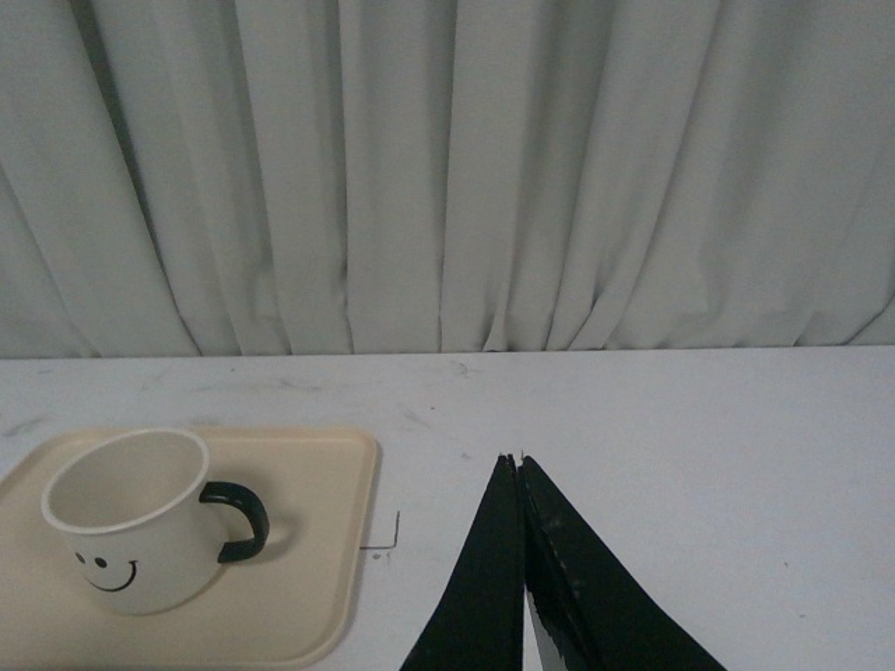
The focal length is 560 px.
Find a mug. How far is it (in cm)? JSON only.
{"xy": [141, 545], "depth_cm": 31.9}
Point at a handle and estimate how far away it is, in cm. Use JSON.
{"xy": [234, 495], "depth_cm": 34.8}
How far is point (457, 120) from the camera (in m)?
0.48
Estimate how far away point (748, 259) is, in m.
0.57
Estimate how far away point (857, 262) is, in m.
0.57
